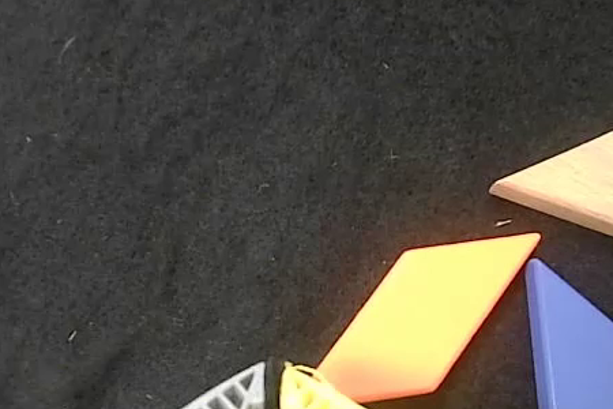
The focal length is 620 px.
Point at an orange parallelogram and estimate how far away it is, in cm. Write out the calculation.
Position in the image: (428, 316)
Endpoints: (386, 274), (472, 337)
Apparent size = √((472 − 386)² + (337 − 274)²) = 107 px
Real size ≈ 2.5 cm
Depth = focal length × real size ÷ apparent size = 620 × 2.5 ÷ 107 = 14.5 cm
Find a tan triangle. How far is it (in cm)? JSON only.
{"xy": [591, 190], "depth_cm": 15.5}
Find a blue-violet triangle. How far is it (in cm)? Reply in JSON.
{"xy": [591, 385], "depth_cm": 14.3}
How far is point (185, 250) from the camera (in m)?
0.164
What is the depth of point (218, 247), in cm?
16.4
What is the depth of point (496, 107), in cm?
16.9
